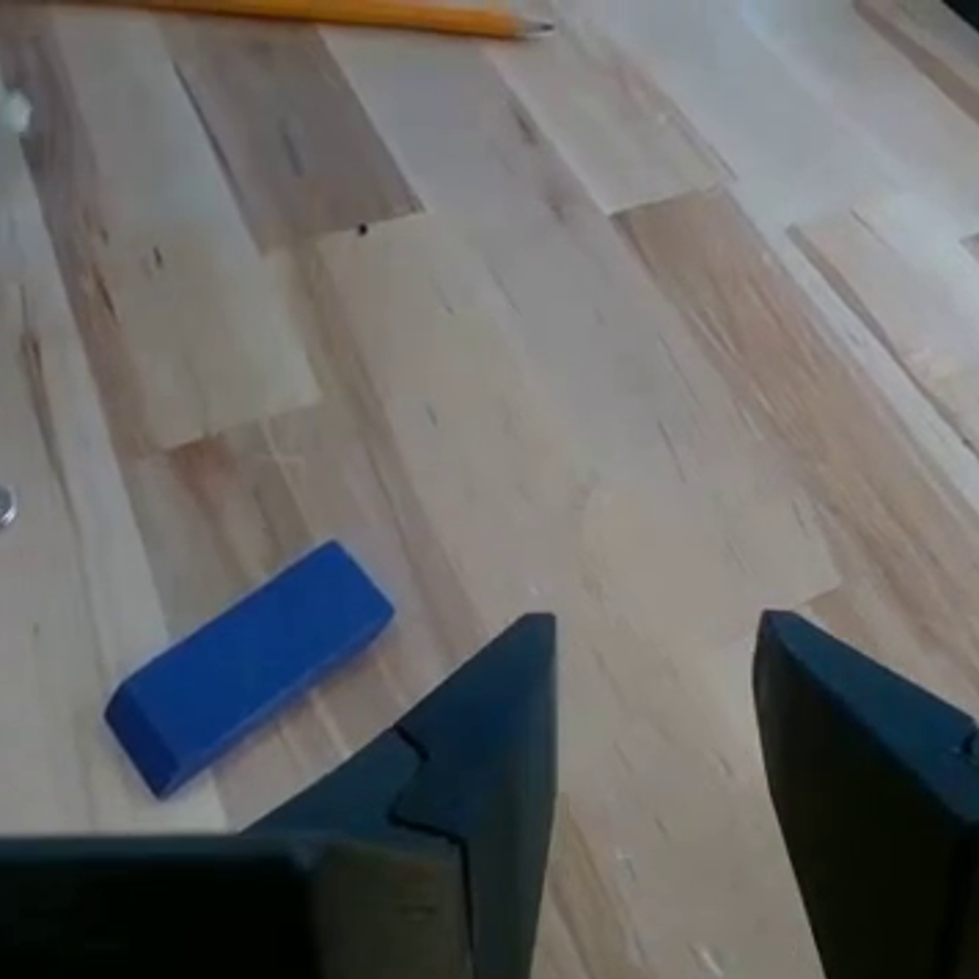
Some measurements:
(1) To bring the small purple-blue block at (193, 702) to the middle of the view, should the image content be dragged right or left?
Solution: right
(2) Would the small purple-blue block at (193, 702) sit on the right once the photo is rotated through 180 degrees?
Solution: yes
